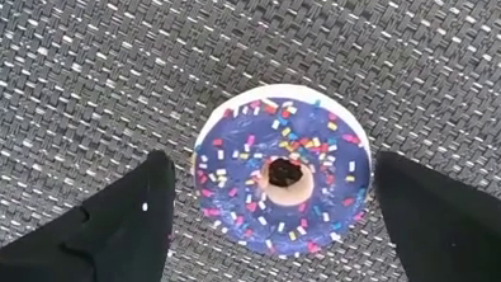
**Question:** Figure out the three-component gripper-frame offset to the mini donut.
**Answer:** Right by 2 millimetres, down by 4 millimetres and forward by 6 millimetres

